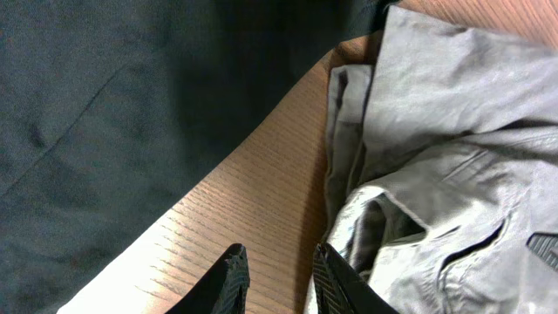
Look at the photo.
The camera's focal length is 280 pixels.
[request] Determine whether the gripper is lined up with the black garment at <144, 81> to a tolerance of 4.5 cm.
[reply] nope
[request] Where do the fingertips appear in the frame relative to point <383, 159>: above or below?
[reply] Below.
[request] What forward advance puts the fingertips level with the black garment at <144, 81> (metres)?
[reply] About 0.081 m.
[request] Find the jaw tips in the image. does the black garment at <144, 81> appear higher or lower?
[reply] Higher.
